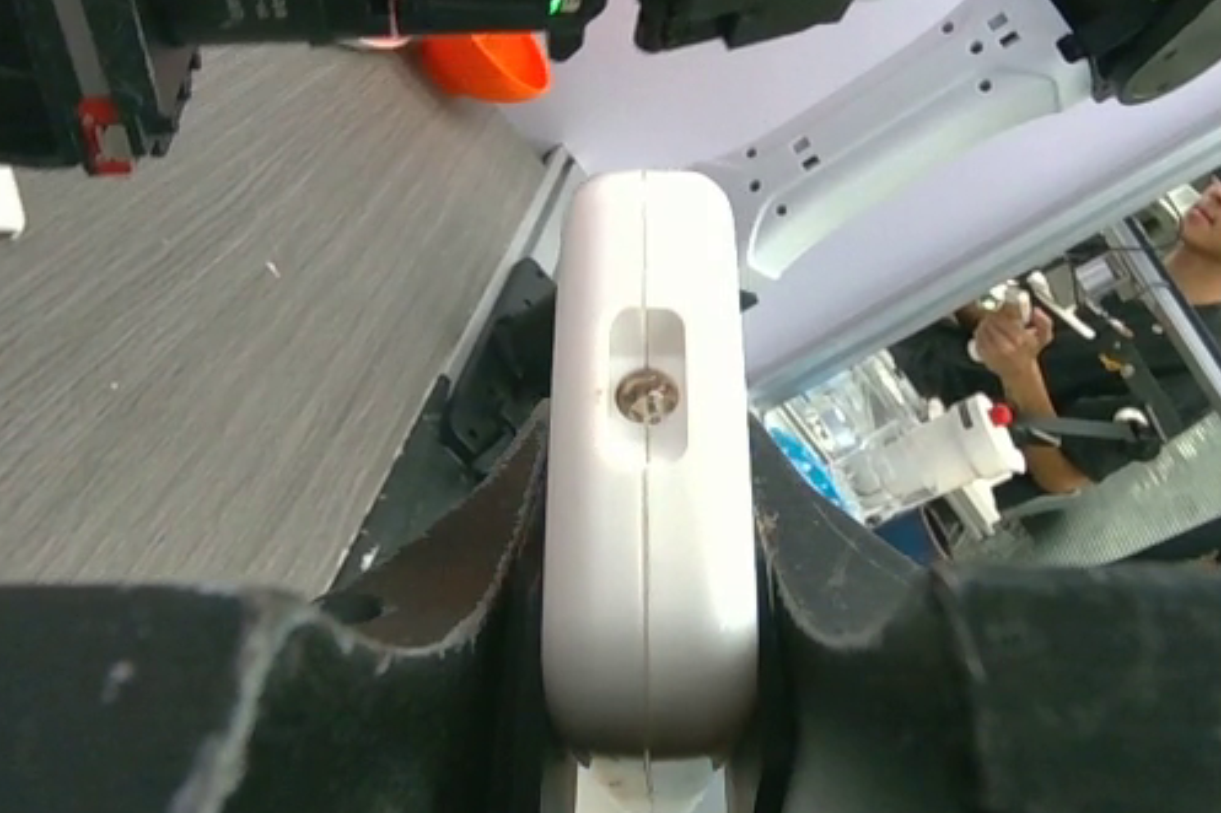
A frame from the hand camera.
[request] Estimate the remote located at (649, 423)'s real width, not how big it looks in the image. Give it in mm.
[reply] About 16mm, judging by the image.
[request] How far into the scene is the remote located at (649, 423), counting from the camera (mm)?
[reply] Maybe 79mm.
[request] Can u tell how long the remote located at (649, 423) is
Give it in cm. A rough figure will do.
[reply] Probably 5cm.
